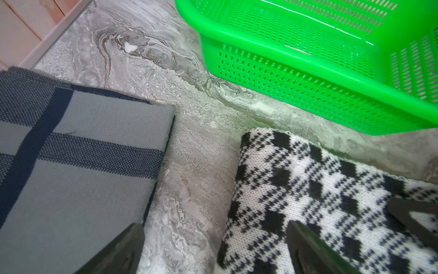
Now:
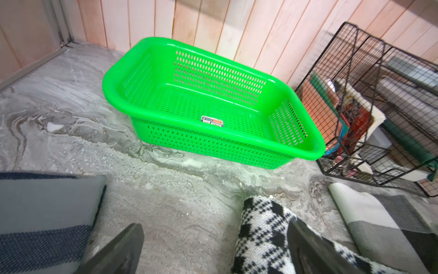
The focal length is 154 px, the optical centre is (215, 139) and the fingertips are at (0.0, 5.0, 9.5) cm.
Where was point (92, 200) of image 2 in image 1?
[164, 128]
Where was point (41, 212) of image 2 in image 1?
[125, 130]
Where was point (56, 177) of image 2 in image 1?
[134, 100]
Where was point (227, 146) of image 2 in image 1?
[314, 90]
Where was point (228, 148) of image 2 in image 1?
[314, 93]
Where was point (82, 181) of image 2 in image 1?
[155, 108]
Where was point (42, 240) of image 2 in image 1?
[128, 153]
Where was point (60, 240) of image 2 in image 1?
[140, 157]
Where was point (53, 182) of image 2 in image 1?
[133, 104]
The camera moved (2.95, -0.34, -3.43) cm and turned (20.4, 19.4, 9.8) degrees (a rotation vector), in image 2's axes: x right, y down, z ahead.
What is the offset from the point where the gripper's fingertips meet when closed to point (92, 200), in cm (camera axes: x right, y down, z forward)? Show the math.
In image 1: (164, 128)
Lens distortion: small
Corrected for the turn = (164, 128) rotated by (-20.4, -19.4, -9.8) degrees = (94, 205)
Shift in y = 205 - 200 = 5 px, too small to triangulate
Depth ~ 17.7 cm
Right of the camera ~ -14.1 cm
Down from the camera ~ 6.5 cm
From the fingertips = (right, down, depth) - fingertips = (-14.1, 6.5, 17.7) - (0.0, 5.0, 9.5) = (-14.1, 1.5, 8.2) cm
Would the fingertips close on that exact spot? no
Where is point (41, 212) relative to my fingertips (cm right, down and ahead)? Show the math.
In image 1: (125, 130)
Lens distortion: small, but non-square pixels can throw off triangulation
Depth ~ 15.9 cm
Right of the camera ~ -18.1 cm
Down from the camera ~ 7.1 cm
From the fingertips = (right, down, depth) - fingertips = (-18.1, 7.1, 15.9) - (0.0, 5.0, 9.5) = (-18.1, 2.1, 6.4) cm
Would the fingertips close on that exact spot? no
